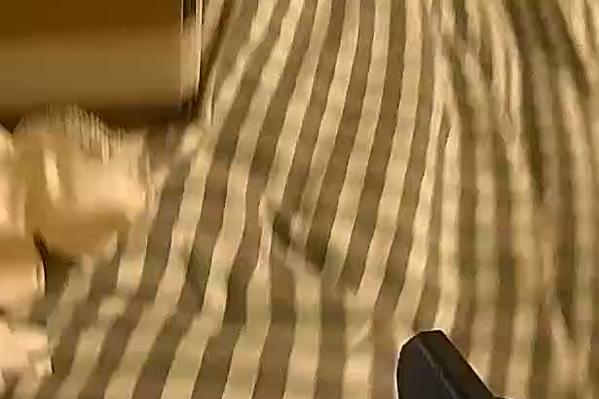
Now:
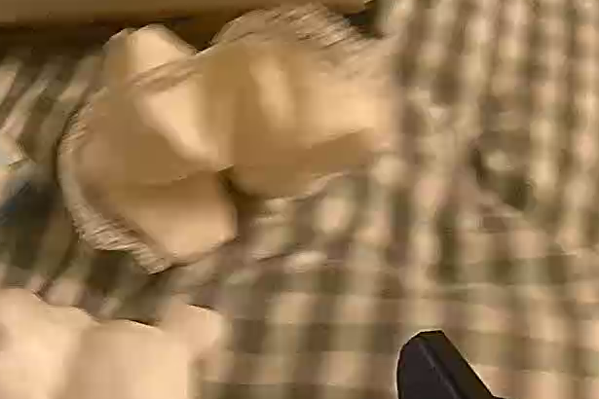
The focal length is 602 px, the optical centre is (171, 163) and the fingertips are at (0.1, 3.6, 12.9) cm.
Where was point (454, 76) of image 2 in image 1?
[266, 153]
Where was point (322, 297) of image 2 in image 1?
[114, 334]
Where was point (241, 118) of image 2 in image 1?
[32, 200]
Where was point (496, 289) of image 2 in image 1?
[268, 330]
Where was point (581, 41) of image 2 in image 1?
[401, 115]
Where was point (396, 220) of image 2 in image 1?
[187, 275]
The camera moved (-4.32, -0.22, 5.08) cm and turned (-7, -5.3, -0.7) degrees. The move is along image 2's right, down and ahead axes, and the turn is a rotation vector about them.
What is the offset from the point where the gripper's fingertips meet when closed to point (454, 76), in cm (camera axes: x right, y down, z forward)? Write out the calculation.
Same point in image 1: (266, 153)
Lens distortion: too large to triangulate
Depth ≈ 22.3 cm
Right of the camera ≈ 11.5 cm
Down from the camera ≈ -3.5 cm
Offset = (right, down, depth) - fingertips = (11.5, -3.5, 22.3) - (0.1, 3.6, 12.9) = (11.4, -7.1, 9.4) cm
If I closed now, would that point be between the fingertips? no
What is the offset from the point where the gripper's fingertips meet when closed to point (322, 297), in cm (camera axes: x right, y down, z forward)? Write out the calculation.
Same point in image 1: (114, 334)
Lens distortion: small
Corrected for the turn = (114, 334) rotated by (7, 5.3, 0.7) degrees = (169, 256)
Shift in x = 169 - 322 = -153 px
Pixels from centre = 169 - 171 = -2 px
Depth = (focal length * move right - pixels from centre * move ahead) / shift = (602 * (-4.32) - (-2) * 5.08) / (-153) = (-2600.64 - (-10.16)) / (-153) = -2590.48 / (-153) = 16.9 cm
Right of the camera ≈ 4.4 cm
Down from the camera ≈ 3.9 cm
Offset = (right, down, depth) - fingertips = (4.4, 3.9, 16.9) - (0.1, 3.6, 12.9) = (4.3, 0.3, 4.0) cm
If I closed now, would that point be between the fingertips? no
